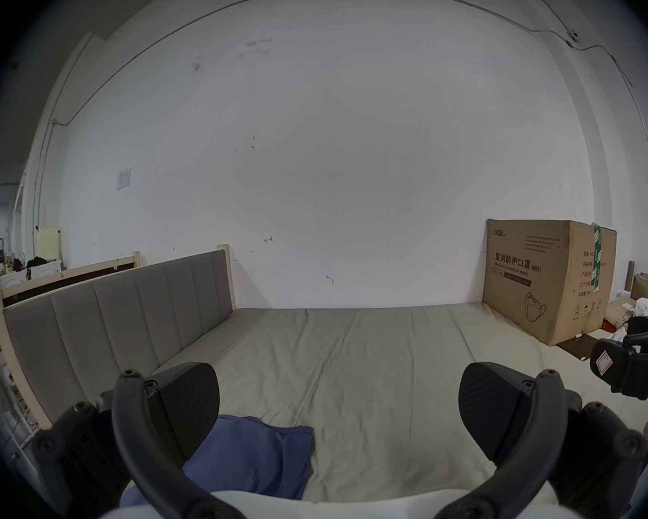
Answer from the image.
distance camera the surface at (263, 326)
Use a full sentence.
The surface at (263, 326) has a depth from the camera of 959 millimeters.
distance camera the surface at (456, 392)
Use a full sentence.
The surface at (456, 392) has a depth from the camera of 432 millimeters.
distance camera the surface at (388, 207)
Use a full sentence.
The surface at (388, 207) has a depth from the camera of 1072 millimeters.
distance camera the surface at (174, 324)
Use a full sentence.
The surface at (174, 324) has a depth from the camera of 700 millimeters.
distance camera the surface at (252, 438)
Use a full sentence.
The surface at (252, 438) has a depth from the camera of 340 millimeters.
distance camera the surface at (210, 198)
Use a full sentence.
The surface at (210, 198) has a depth from the camera of 1174 millimeters.
